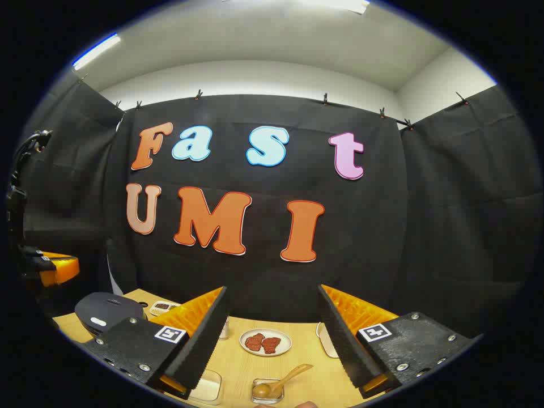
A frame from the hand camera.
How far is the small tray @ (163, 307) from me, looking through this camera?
~571 mm.
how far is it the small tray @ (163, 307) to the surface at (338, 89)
~1804 mm.
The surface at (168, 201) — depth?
~763 mm.
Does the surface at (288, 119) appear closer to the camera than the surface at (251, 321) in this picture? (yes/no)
No.
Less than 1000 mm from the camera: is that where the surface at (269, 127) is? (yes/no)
Yes.
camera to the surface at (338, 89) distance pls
~1000 mm.
